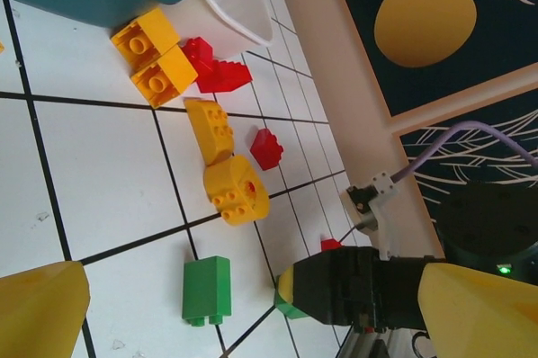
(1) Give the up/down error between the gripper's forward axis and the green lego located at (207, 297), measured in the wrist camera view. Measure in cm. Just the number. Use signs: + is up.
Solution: -12.3
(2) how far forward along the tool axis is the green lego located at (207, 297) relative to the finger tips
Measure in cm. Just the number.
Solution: 10.1
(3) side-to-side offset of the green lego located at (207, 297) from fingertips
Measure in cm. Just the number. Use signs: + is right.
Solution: -3.0
